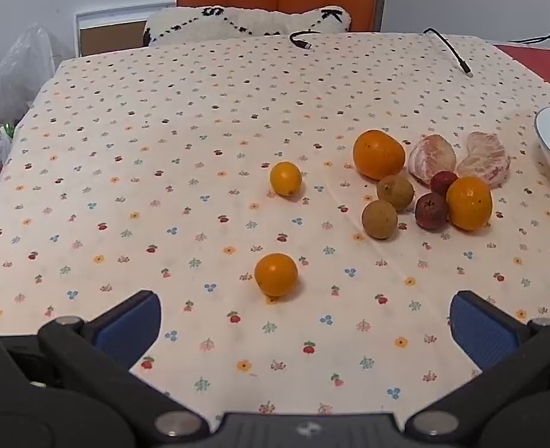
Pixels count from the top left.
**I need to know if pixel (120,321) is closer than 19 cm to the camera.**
yes

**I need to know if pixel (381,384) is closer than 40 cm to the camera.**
yes

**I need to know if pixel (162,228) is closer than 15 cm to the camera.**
no

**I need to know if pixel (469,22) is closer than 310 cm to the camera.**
yes

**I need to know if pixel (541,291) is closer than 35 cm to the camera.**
yes

